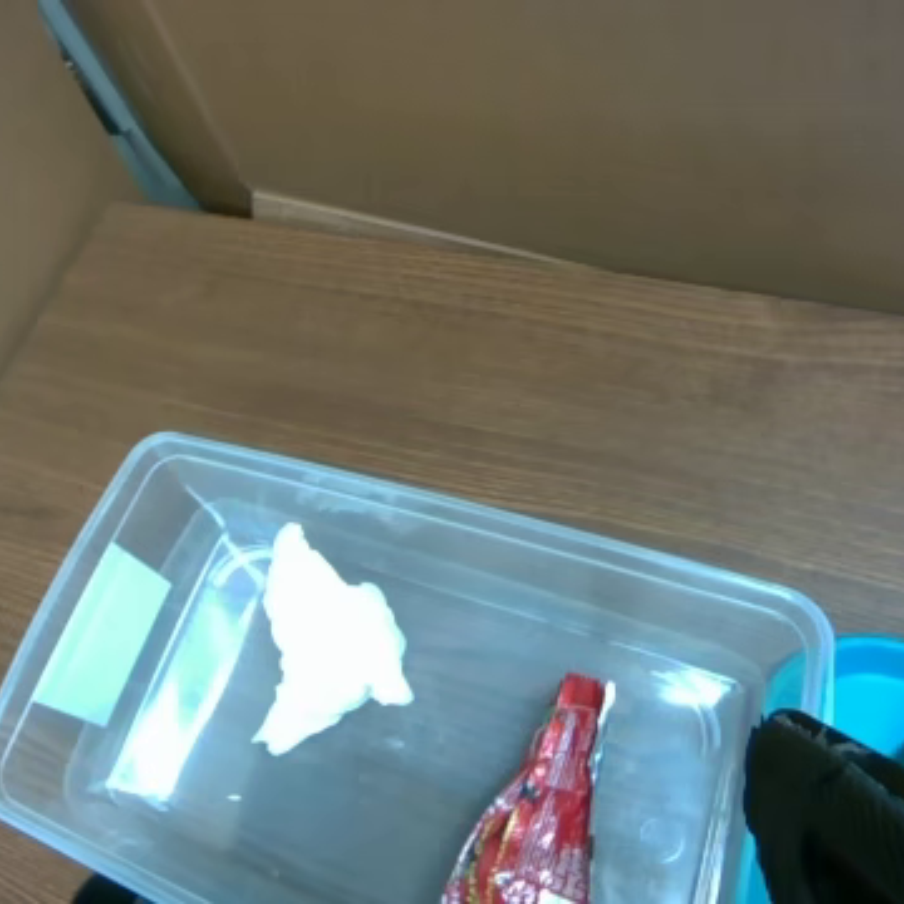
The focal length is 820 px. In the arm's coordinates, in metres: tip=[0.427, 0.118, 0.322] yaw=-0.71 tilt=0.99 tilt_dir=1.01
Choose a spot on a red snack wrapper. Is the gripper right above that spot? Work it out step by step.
Red snack wrapper: pixel (523, 865)
Where the gripper would land: (501, 869)
Gap right in the image ≈ 0.009 m
Gap up in the image ≈ 0.002 m
Image right, in the arm's axes = (cos(yaw), sin(yaw)) = (cos(-0.71), sin(-0.71)) = (0.758, -0.652)
Image up, in the arm's axes = (-sin(yaw), cos(yaw)) = (0.652, 0.758)
Move = gap right · image right + gap up · image up = 0.009 · (0.758, -0.652) + 0.002 · (0.652, 0.758) = (0.008, -0.004) m
Target = tip + move = (0.427, 0.118) + (0.008, -0.004) = (0.435, 0.114) m
Distance to move = √(0.008² + (-0.004)²) = 0.009 m
Lined up (within 0.02 m)? 0.009 < 0.02, so yes
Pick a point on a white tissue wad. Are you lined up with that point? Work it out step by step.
White tissue wad: pixel (335, 629)
Where the gripper would land: (501, 869)
Gap right in the image ≈ -0.072 m
Gap up in the image ≈ 0.103 m
Image right, in the arm's axes = (cos(yaw), sin(yaw)) = (cos(-0.71), sin(-0.71)) = (0.758, -0.652)
Image up, in the arm's axes = (-sin(yaw), cos(yaw)) = (0.652, 0.758)
Move = gap right · image right + gap up · image up = -0.072 · (0.758, -0.652) + 0.103 · (0.652, 0.758) = (0.013, 0.125) m
Target = tip + move = (0.427, 0.118) + (0.013, 0.125) = (0.440, 0.243) m
Distance to move = √(0.013² + 0.125²) = 0.126 m
Lined up (within 0.02 m)? 0.126 ≥ 0.02, so no
